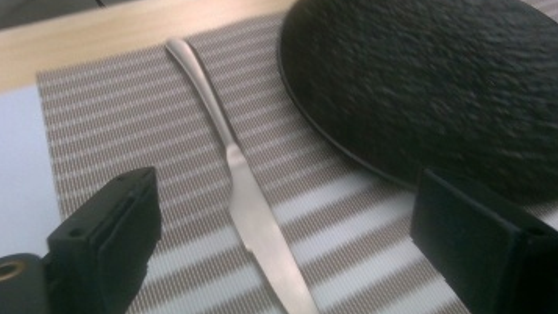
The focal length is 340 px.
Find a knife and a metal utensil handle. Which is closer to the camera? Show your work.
Knife: at (261, 236), depth ~ 17.3 cm
Metal utensil handle: at (178, 47), depth ~ 24.1 cm
Compare the depths: 17.3 < 24.1
Closer: knife
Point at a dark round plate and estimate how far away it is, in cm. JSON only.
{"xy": [433, 72], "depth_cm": 22.8}
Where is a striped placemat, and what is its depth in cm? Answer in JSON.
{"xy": [127, 122], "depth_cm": 21.0}
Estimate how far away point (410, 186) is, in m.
0.169
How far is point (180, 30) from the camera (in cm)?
28.9
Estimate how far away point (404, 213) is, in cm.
18.4
